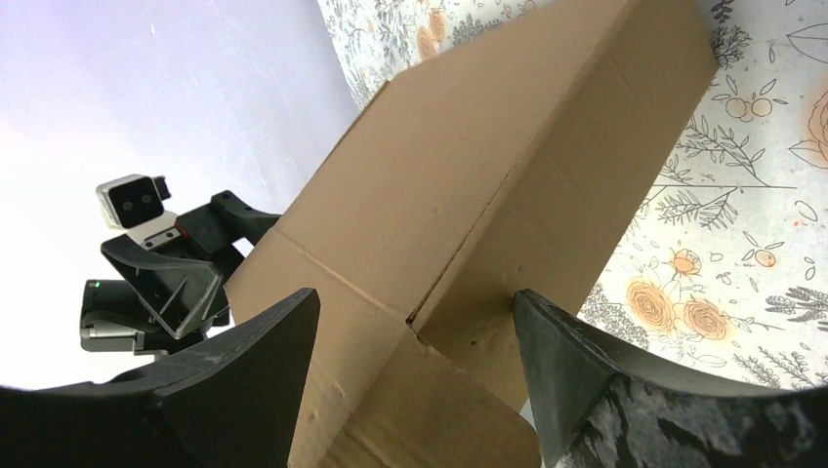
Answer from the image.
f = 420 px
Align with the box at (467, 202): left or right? right
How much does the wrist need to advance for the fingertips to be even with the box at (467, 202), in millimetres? 29 millimetres
